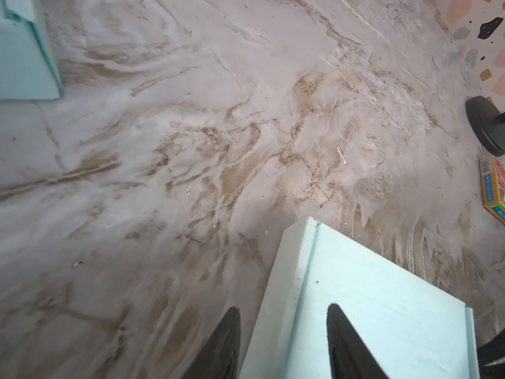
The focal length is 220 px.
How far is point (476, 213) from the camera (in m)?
0.303
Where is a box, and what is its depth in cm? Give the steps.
Pixel: (500, 192)
Edges: (494, 156), (504, 224)
Span in pixels = √((504 - 494)² + (224 - 156)²) = 69 px
Physical span ≈ 9.9 cm
Distance from the camera = focal length × physical span / span in pixels = 220 × 9.9 / 69 = 31.6 cm
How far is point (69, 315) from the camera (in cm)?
10.1
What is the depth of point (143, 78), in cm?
15.0
